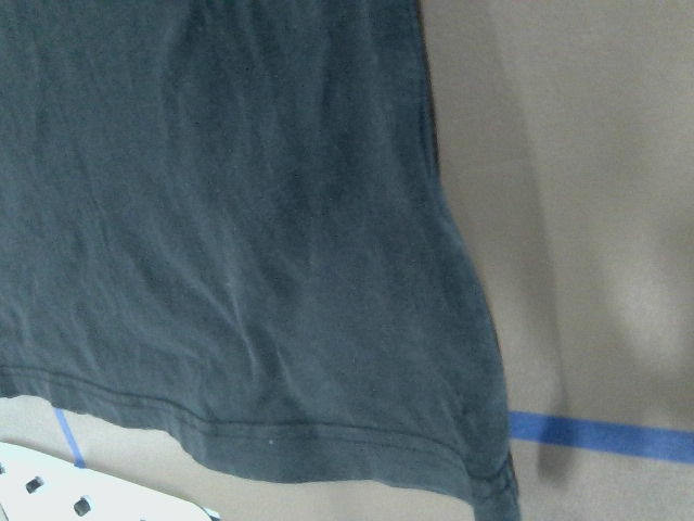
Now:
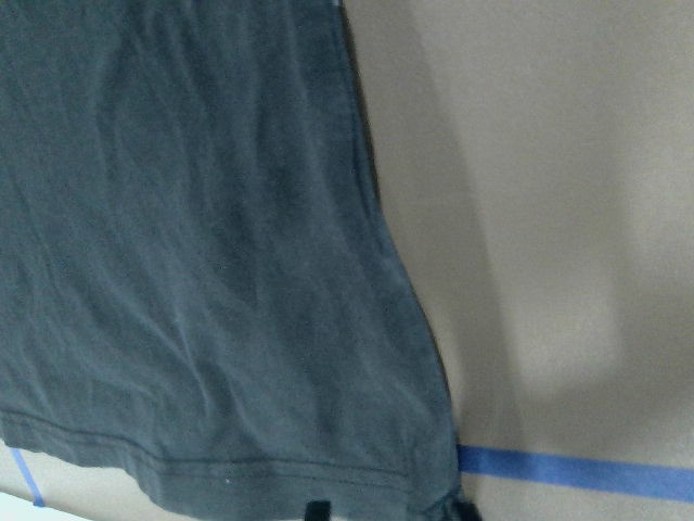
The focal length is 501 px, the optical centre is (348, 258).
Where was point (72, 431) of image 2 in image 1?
[117, 393]
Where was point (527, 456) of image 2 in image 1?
[571, 421]
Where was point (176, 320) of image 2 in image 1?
[228, 285]
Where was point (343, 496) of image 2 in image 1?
[384, 460]
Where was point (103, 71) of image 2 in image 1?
[171, 40]
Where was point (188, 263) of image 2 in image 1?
[243, 228]
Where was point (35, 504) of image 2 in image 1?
[76, 465]
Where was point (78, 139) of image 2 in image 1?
[142, 107]
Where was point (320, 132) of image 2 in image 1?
[384, 99]
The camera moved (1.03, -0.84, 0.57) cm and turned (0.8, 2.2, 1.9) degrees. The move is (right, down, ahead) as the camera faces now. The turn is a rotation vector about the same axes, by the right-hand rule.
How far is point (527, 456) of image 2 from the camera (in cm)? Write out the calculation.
Same point in image 1: (571, 421)
Lens distortion: small
Without the rotation = (571, 421) rotated by (-0.8, -2.2, -1.9) degrees = (555, 419)
Parallax in y = 419 - 456 = -37 px
Pixels from centre = 419 - 258 = 161 px
Depth = (focal length * move down - pixels from centre * move ahead) / parallax = (501 * (-0.84) - 161 * 0.57) / (-37) = (-420.84 - 91.77) / (-37) = -512.61 / (-37) = 13.9 cm
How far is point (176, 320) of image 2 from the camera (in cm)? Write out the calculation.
Same point in image 1: (228, 285)
Lens distortion: small
Without the rotation = (228, 285) rotated by (-0.8, -2.2, -1.9) degrees = (208, 297)
Parallax in x = 208 - 176 = 32 px
Pixels from centre = 208 - 348 = -140 px
Depth = (focal length * move right - pixels from centre * move ahead) / parallax = (501 * 1.03 - (-140) * 0.57) / 32 = (516.03 - (-79.8)) / 32 = 595.83 / 32 = 18.6 cm
